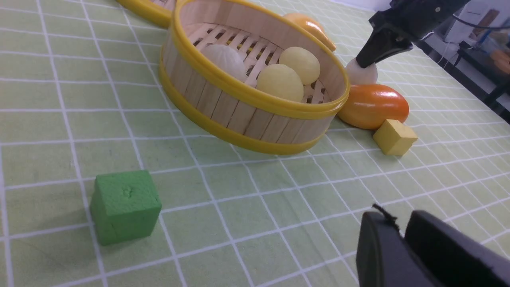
Prompt: If the wrist camera were aimed at the yellow bun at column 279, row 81, which way should it pan to aim at the green cube at column 126, row 202, left or right? Answer in JSON.
Response: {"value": "left"}

Prompt: Which would a tape measure from the camera show a bigger reading for, the yellow bun or the green cube at column 126, row 202? Answer in JSON.
Response: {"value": "the yellow bun"}

Prompt: Project the centers of the yellow bun and the green cube at column 126, row 202 onto the image's horizontal axis. Which end of the resulting interval, left or right, comes from the green cube at column 126, row 202? Answer in JSON.
Response: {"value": "left"}

Prompt: A list sorted from nearest to farthest from the camera puts the yellow bun before the green cube at column 126, row 202. Is that order wrong or correct? Answer in JSON.
Response: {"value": "wrong"}

